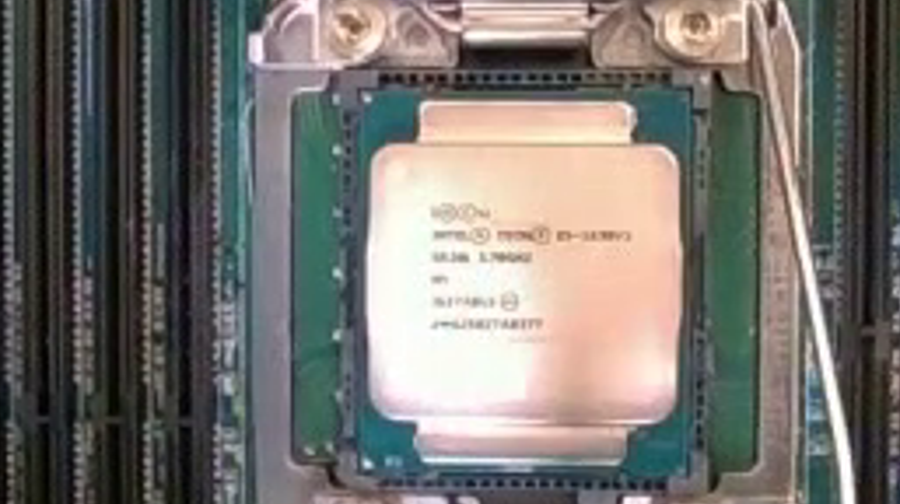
In the real world, how wide is the small square silver-topped cpu at (527,257)?
Answer:
~43 mm
Estimate how far from the lens the small square silver-topped cpu at (527,257) is.
Answer:
~188 mm
